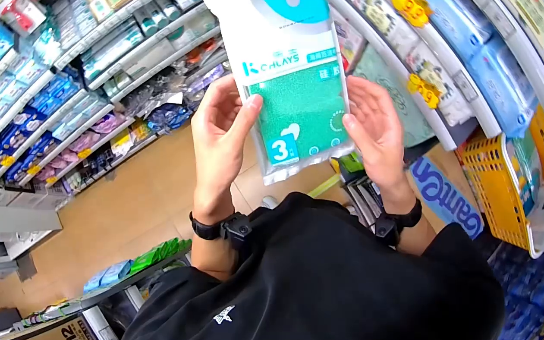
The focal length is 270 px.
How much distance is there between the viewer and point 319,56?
0.28 meters

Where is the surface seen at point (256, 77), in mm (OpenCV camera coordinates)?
(-16, -101, 279)

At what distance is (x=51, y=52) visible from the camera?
0.64 meters

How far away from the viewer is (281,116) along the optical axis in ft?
1.02

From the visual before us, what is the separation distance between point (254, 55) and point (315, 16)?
0.08m

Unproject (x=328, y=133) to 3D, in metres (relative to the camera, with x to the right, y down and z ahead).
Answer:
(0.075, -0.046, 0.343)

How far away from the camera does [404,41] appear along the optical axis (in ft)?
1.72

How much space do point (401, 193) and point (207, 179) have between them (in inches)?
10.40

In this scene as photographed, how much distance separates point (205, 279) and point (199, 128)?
237 millimetres

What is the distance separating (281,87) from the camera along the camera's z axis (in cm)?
29.4

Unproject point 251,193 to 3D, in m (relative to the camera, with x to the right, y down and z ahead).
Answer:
(-0.127, 0.149, 1.695)

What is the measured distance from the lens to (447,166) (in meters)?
0.80

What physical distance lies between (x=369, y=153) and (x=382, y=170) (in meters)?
0.03

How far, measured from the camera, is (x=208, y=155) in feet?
0.98

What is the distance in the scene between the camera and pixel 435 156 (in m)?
0.81

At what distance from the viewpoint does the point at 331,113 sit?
329 millimetres

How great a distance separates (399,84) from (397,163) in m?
0.47

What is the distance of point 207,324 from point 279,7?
360mm
